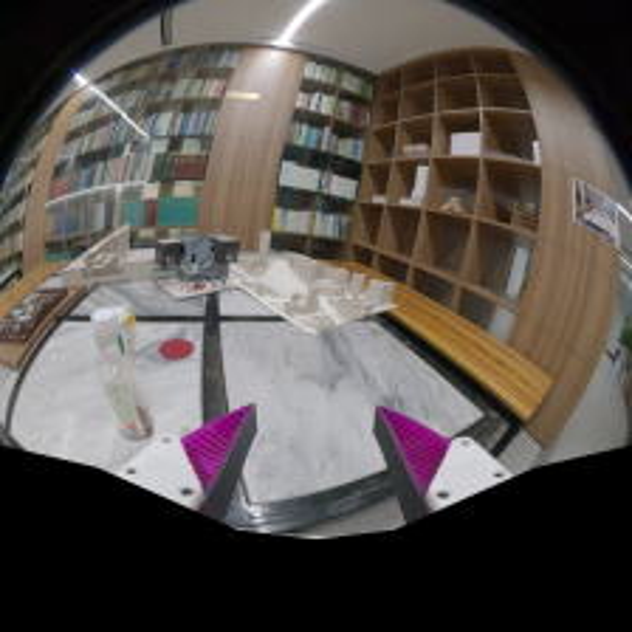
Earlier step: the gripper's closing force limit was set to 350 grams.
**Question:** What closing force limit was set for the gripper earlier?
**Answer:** The closing force limit was set to 350 grams.

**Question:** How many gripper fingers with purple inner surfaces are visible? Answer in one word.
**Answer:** Two

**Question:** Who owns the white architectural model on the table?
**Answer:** The photo doesn't show who owns the model, so I can't tell.

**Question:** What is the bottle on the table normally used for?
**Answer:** Holding a drink

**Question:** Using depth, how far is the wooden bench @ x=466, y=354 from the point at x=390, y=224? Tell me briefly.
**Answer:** 1.76 meters

